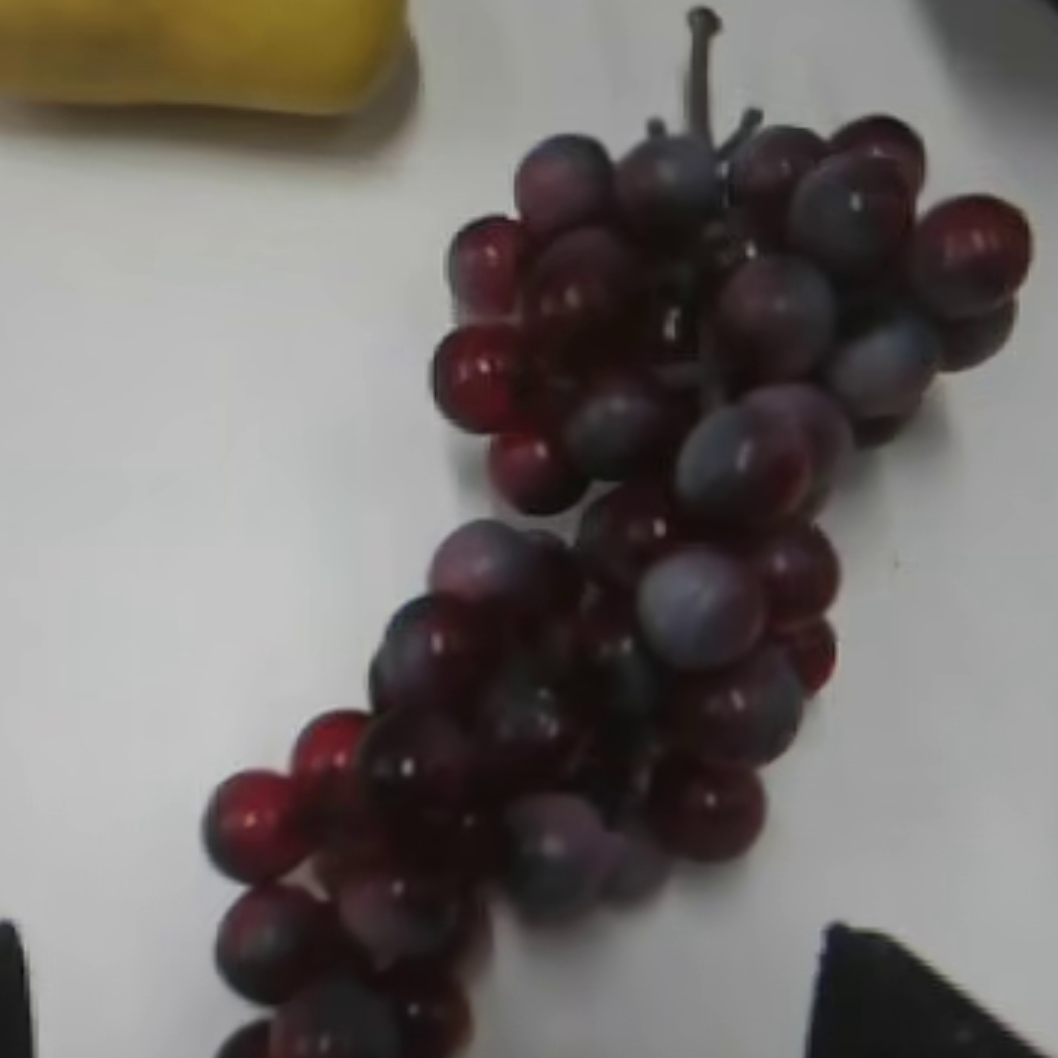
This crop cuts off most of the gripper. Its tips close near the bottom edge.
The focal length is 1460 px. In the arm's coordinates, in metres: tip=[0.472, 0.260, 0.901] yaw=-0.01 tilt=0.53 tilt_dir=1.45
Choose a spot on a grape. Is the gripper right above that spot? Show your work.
Grape: pixel (699, 601)
Spot straight below the gripper: (352, 951)
Offset right in the image ≈ 0.055 m
Offset up in the image ≈ 0.058 m
Image right, in the arm's axes = (cos(yaw), sin(yaw)) = (cos(-0.01), sin(-0.01)) = (1.000, -0.010)
Image up, in the arm's axes = (-sin(yaw), cos(yaw)) = (0.010, 1.000)
Move = offset right × image right + offset up × image up = 0.055 × (1.000, -0.010) + 0.058 × (0.010, 1.000) = (0.056, 0.057) m
Target = tip + move = (0.472, 0.260) + (0.056, 0.057) = (0.528, 0.317) m
Distance to move = √(0.056² + 0.057²) = 0.080 m
Lined up (within 0.02 m)? 0.080 ≥ 0.02, so no
